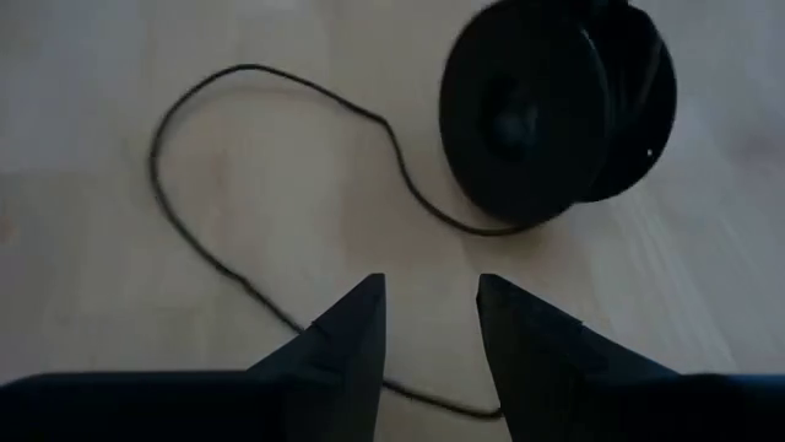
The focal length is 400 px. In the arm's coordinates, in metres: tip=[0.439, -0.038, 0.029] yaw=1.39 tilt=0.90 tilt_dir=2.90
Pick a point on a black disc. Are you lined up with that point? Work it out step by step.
Black disc: pixel (524, 104)
Going straight down, the gripper lands at: (419, 320)
Offset right in the picture ≈ 0.028 m
Offset up in the picture ≈ 0.054 m
Picture right, in the arm's axes = (cos(yaw), sin(yaw)) = (cos(1.39), sin(1.39)) = (0.180, 0.984)
Picture up, in the arm's axes = (-sin(yaw), cos(yaw)) = (-0.984, 0.180)
Move = offset right × picture right + offset up × picture up = 0.028 × (0.180, 0.984) + 0.054 × (-0.984, 0.180) = (-0.048, 0.037) m
Target = tip + move = (0.439, -0.038) + (-0.048, 0.037) = (0.391, -0.001) m
Distance to move = √((-0.048)² + 0.037²) = 0.061 m
Lined up (within 0.02 m)? 0.061 ≥ 0.02, so no
